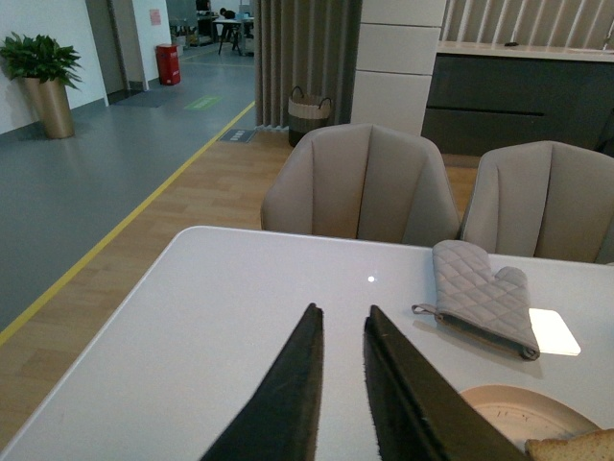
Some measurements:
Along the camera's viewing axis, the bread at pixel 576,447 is 40 centimetres out.
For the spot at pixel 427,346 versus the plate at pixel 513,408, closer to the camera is the plate at pixel 513,408.
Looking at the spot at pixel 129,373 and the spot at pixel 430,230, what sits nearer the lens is the spot at pixel 129,373.
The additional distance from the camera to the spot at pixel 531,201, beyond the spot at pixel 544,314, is 23 centimetres.
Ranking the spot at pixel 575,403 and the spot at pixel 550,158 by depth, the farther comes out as the spot at pixel 550,158.
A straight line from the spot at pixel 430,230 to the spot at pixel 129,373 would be 65 centimetres long.
